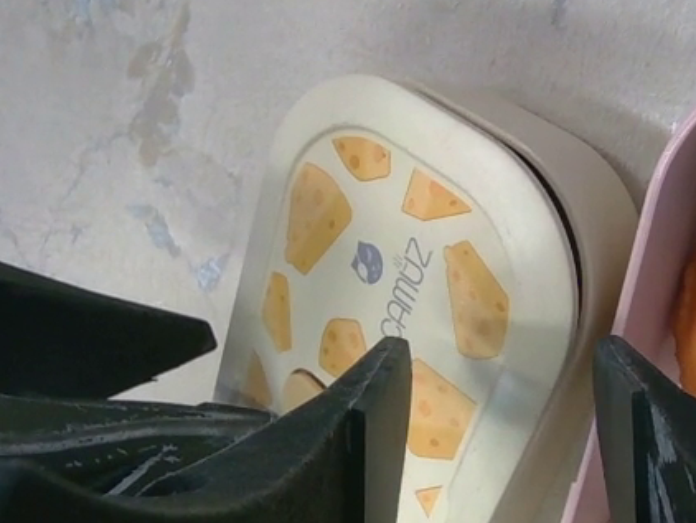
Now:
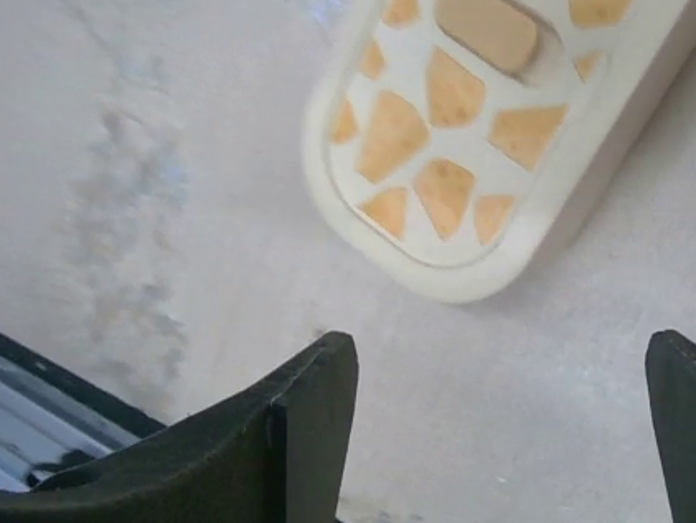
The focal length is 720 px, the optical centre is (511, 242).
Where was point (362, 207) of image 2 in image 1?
out of view
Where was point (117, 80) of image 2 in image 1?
hidden
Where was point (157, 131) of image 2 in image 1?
hidden
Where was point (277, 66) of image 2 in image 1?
hidden
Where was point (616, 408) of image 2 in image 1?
out of view
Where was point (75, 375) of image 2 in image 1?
out of view
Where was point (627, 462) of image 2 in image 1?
out of view
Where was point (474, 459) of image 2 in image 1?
out of view
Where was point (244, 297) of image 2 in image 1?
out of view
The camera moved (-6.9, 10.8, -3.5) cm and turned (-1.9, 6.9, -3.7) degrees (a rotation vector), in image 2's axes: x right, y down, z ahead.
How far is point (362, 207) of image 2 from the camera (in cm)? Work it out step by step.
Match in image 1: out of view, so can't triangulate
Depth by eye ~ 25.6 cm
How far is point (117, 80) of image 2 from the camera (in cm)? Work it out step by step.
Match in image 1: hidden, so can't triangulate
Depth by eye ~ 38.9 cm
